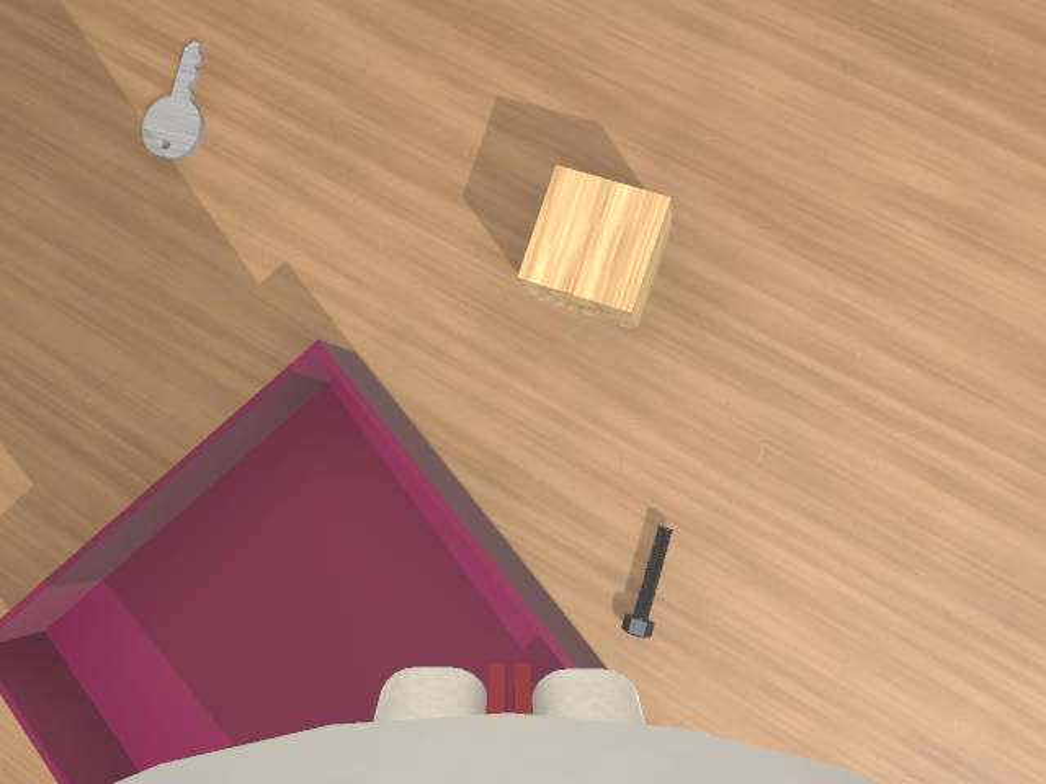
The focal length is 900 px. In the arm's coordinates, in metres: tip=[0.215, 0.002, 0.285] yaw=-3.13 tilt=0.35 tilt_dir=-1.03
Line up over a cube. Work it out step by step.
Cube: pixel (597, 247)
Going straight down, the gripper lands at: (620, 546)
Error right in the image ≈ -0.005 m
Error up in the image ≈ 0.099 m
Image right, in the arm's axes = (cos(yaw), sin(yaw)) = (cos(-3.13), sin(-3.13)) = (-1.000, -0.012)
Image up, in the arm's axes = (-sin(yaw), cos(yaw)) = (0.012, -1.000)
Move = error right · image right + error up · image up = -0.005 · (-1.000, -0.012) + 0.099 · (0.012, -1.000) = (0.006, -0.099) m
New position = tip + move = (0.215, 0.002) + (0.006, -0.099) = (0.221, -0.097) m
Length of the move = √(0.006² + (-0.099)²) = 0.099 m
Lined up already (within 0.02 m)? 0.099 ≥ 0.02, so no
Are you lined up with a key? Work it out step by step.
Key: pixel (177, 113)
Going straight down, the gripper lands at: (620, 546)
Error right in the image ≈ -0.178 m
Error up in the image ≈ 0.168 m
Image right, in the arm's axes = (cos(yaw), sin(yaw)) = (cos(-3.13), sin(-3.13)) = (-1.000, -0.012)
Image up, in the arm's axes = (-sin(yaw), cos(yaw)) = (0.012, -1.000)
Move = error right · image right + error up · image up = -0.178 · (-1.000, -0.012) + 0.168 · (0.012, -1.000) = (0.180, -0.166) m
New position = tip + move = (0.215, 0.002) + (0.180, -0.166) = (0.395, -0.164) m
Length of the move = √(0.180² + (-0.166)²) = 0.245 m
Lined up (within 0.02 m)? 0.245 ≥ 0.02, so no
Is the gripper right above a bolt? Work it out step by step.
Bolt: pixel (648, 588)
Going straight down, the gripper lands at: (620, 546)
Error right in the image ≈ 0.010 m
Error up in the image ≈ -0.014 m
Image right, in the arm's axes = (cos(yaw), sin(yaw)) = (cos(-3.13), sin(-3.13)) = (-1.000, -0.012)
Image up, in the arm's axes = (-sin(yaw), cos(yaw)) = (0.012, -1.000)
Move = error right · image right + error up · image up = 0.010 · (-1.000, -0.012) + (-0.014) · (0.012, -1.000) = (-0.010, 0.014) m
New position = tip + move = (0.215, 0.002) + (-0.010, 0.014) = (0.205, 0.016) m
Length of the move = √((-0.010)² + 0.014²) = 0.017 m
Lined up (within 0.02 m)? 0.017 < 0.02, so yes
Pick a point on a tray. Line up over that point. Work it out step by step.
Tray: pixel (273, 588)
Going straight down, the gripper lands at: (620, 546)
Error right in the image ≈ -0.130 m
Error up in the image ≈ -0.019 m
Image right, in the arm's axes = (cos(yaw), sin(yaw)) = (cos(-3.13), sin(-3.13)) = (-1.000, -0.012)
Image up, in the arm's axes = (-sin(yaw), cos(yaw)) = (0.012, -1.000)
Move = error right · image right + error up · image up = -0.130 · (-1.000, -0.012) + (-0.019) · (0.012, -1.000) = (0.130, 0.021) m
New position = tip + move = (0.215, 0.002) + (0.130, 0.021) = (0.345, 0.023) m
Length of the move = √(0.130² + 0.021²) = 0.132 m
Lined up already (within 0.02 m)? 0.132 ≥ 0.02, so no
